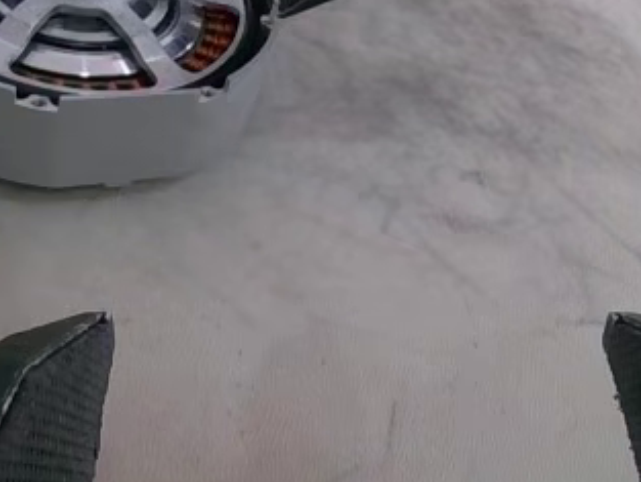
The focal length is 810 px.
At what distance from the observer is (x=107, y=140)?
0.16 metres

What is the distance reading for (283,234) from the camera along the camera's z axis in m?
0.18

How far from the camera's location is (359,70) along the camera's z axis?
0.24 m

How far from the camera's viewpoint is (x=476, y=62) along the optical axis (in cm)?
26.1

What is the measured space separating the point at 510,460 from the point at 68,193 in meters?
0.11

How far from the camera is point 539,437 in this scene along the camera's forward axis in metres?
0.17

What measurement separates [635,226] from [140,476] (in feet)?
0.53

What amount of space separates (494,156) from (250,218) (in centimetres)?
8.2

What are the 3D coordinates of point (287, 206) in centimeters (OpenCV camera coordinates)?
(-0.8, -0.8, 19.1)

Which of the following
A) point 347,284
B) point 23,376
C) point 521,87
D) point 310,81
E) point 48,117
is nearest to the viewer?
point 23,376

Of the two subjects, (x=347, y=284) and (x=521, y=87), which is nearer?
(x=347, y=284)

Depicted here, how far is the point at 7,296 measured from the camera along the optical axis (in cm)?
15.1

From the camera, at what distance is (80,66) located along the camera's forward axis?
168mm

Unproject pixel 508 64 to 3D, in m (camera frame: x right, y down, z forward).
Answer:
(0.062, -0.058, 0.266)

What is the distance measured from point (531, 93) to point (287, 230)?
114 mm

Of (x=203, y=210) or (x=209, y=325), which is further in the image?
(x=203, y=210)

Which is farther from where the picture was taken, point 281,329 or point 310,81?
point 310,81

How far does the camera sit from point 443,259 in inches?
7.71

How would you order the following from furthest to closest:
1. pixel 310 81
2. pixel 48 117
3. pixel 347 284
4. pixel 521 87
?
pixel 521 87 > pixel 310 81 > pixel 347 284 > pixel 48 117

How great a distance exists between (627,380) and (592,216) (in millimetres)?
135

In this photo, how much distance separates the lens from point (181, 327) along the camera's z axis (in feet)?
0.52

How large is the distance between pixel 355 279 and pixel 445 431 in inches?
1.58

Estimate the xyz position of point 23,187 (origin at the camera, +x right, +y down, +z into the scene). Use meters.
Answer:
(-0.064, -0.011, 0.170)
